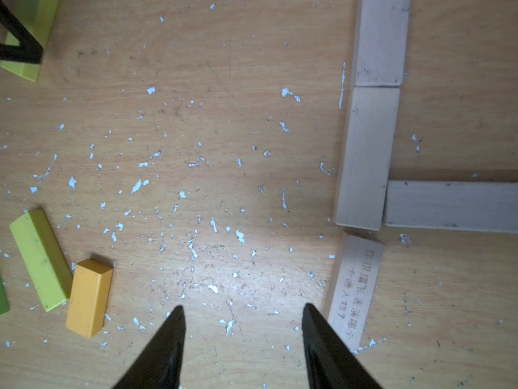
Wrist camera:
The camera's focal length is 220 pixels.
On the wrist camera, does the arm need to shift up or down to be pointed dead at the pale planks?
Should be up.
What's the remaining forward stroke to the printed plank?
Looks like 4.5 cm.
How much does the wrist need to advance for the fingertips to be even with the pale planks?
7.9 cm along the approach axis.
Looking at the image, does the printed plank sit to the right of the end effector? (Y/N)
Y
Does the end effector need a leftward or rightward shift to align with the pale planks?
Hmm, right.
